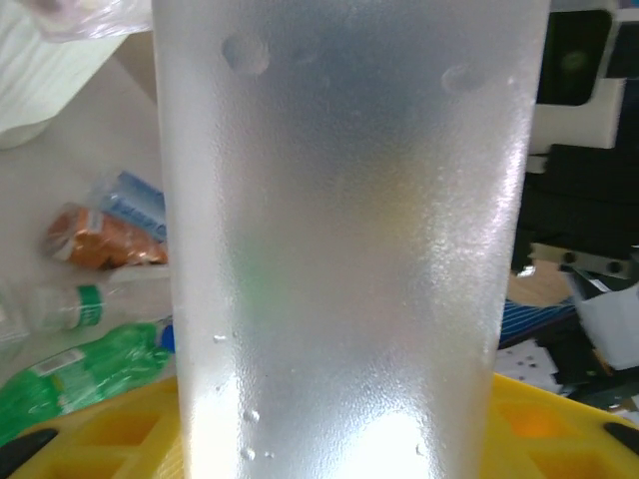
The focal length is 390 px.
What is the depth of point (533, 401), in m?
0.07
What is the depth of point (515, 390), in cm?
7.5
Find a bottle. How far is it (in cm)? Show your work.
Position in the image: (56, 308)
Edges: (97, 283), (100, 320)
Apparent span = √((100 - 97)² + (320 - 283)²) = 37 px
Physical span ≈ 3.4 cm
Distance = focal length × physical span / apparent span = 390 × 3.4 / 37 = 35.8 cm
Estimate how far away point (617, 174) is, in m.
0.18
